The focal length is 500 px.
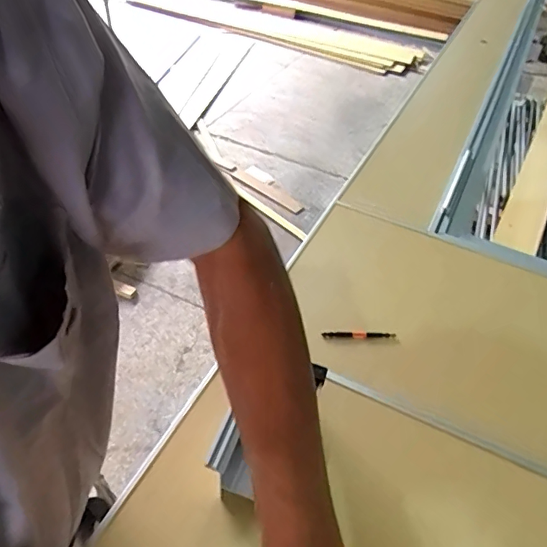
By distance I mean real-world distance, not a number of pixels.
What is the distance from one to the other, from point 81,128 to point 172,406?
158.2 centimetres

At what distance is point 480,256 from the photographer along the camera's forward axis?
2.541 feet

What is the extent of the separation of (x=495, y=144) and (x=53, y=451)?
266.2 centimetres

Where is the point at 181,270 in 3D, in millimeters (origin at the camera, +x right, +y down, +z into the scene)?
(-382, -14, 2068)

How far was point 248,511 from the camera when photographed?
47.3 centimetres

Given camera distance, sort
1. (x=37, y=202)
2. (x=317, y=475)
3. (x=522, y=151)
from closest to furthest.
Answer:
(x=37, y=202), (x=317, y=475), (x=522, y=151)

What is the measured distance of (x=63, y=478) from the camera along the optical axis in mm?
398

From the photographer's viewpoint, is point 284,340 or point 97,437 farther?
point 97,437

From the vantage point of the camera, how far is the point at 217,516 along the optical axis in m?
0.47

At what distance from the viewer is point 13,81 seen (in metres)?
0.23

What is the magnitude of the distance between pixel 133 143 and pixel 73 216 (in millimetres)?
57

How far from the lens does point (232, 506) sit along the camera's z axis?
0.48m

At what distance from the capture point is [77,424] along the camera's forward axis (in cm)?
39.0

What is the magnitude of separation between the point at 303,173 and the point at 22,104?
2.54 m

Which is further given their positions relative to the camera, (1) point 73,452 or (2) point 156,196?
(1) point 73,452

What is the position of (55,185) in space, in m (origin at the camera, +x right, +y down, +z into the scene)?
(-0.117, -0.047, 0.266)

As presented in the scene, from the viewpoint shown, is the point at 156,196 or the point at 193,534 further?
the point at 193,534

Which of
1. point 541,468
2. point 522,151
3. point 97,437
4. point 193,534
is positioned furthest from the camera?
point 522,151

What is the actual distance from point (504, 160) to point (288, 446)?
250.8cm

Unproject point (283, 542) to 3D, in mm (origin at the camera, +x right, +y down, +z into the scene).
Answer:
(6, 160, 295)

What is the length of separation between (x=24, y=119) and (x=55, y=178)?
3.4 cm

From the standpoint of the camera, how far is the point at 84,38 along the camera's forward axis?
257 millimetres

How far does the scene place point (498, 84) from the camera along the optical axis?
167.0cm
